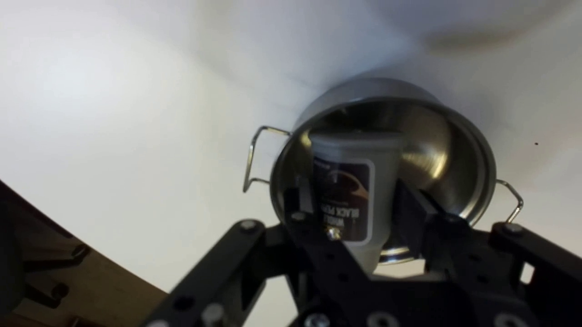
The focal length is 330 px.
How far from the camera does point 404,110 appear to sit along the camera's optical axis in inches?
6.20

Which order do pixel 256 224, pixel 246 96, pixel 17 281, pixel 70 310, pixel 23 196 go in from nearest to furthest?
pixel 256 224 → pixel 246 96 → pixel 23 196 → pixel 17 281 → pixel 70 310

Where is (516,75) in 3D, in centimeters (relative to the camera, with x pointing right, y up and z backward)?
(10.2, 4.1, -15.3)

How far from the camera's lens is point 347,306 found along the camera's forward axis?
7.7cm

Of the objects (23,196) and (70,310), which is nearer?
(23,196)

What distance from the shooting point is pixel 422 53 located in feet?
0.495

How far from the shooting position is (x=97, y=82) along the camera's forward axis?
175 millimetres

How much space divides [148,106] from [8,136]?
3.81 inches

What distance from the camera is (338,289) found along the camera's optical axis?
0.277 ft

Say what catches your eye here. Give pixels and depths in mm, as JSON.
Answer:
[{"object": "open silver pot", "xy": [448, 149], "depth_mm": 162}]

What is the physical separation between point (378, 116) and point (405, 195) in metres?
0.040

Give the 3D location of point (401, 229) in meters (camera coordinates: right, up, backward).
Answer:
(0.052, -0.031, -0.160)

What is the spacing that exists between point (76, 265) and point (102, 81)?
142.4 cm

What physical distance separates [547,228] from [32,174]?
0.329 meters

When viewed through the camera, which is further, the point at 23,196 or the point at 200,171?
the point at 23,196

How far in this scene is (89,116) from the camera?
18.8cm

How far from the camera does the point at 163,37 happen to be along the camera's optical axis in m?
0.158

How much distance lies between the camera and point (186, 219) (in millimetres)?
230
